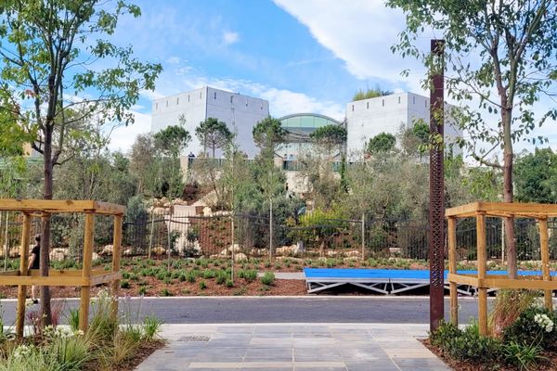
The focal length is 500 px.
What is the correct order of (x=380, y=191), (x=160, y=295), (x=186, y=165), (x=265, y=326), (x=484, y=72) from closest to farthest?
(x=484, y=72)
(x=265, y=326)
(x=160, y=295)
(x=380, y=191)
(x=186, y=165)

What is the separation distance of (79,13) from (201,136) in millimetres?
37048

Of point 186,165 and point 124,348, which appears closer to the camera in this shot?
point 124,348

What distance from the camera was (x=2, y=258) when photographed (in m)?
18.4

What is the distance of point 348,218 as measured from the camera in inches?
948

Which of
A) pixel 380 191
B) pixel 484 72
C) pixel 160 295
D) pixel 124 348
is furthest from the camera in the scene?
pixel 380 191

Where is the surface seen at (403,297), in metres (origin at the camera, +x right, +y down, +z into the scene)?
(3.41, 3.05, 13.68)

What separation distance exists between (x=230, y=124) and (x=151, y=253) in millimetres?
28598

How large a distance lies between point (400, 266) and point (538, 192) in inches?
528

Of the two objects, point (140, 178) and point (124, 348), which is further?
point (140, 178)

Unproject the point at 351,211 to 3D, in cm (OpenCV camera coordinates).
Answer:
(353, 128, 2425)

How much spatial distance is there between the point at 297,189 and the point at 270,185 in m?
7.68

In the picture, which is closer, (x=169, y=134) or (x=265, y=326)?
(x=265, y=326)

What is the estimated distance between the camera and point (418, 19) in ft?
23.1

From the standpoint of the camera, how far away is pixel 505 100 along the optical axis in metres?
6.93

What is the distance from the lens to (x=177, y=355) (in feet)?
21.2

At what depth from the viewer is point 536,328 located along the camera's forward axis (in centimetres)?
595

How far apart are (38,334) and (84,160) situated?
13073 mm

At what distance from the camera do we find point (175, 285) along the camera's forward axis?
46.1ft

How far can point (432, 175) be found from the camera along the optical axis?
7621 millimetres

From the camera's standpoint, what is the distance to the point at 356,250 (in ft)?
74.3

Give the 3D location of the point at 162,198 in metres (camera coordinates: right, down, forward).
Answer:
(-7.46, 0.81, 32.34)

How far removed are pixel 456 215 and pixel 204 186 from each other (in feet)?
92.7
